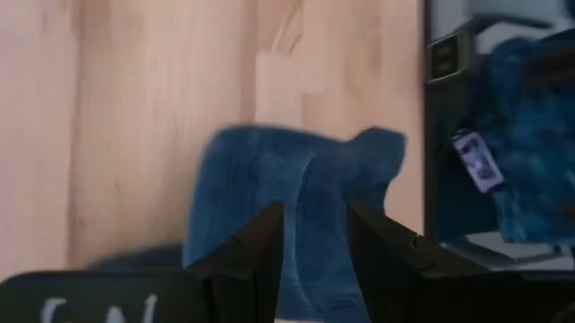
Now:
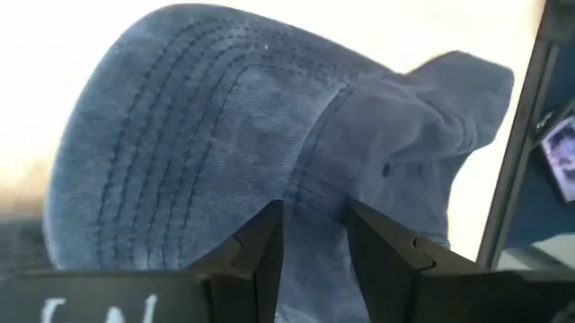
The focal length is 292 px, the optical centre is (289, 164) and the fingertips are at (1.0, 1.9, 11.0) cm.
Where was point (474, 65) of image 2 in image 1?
[384, 134]
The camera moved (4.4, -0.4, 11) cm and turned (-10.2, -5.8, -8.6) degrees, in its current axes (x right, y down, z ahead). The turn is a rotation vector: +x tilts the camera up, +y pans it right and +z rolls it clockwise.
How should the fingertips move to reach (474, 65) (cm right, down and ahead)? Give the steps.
Same point in image 1: (384, 134)
Lens distortion: too large to triangulate
Estimated depth ≈ 17.9 cm
Right of the camera ≈ 11.5 cm
Down from the camera ≈ -6.2 cm
From the fingertips = (right, down, depth) - fingertips = (11.5, -6.2, 17.9) - (1.0, 1.9, 11.0) = (10.5, -8.1, 6.9) cm
Between the fingers? no
